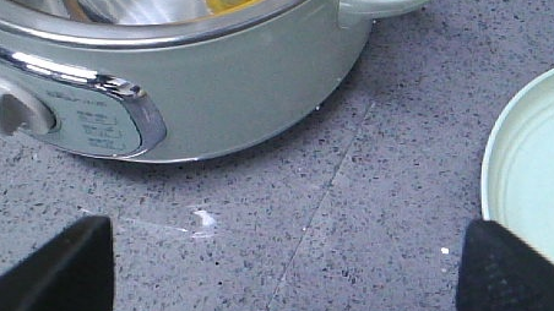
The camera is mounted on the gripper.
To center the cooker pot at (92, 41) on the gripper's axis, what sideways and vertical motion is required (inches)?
left: 3.1, up: 0.5
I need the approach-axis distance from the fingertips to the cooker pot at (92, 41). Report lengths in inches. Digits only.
5.1
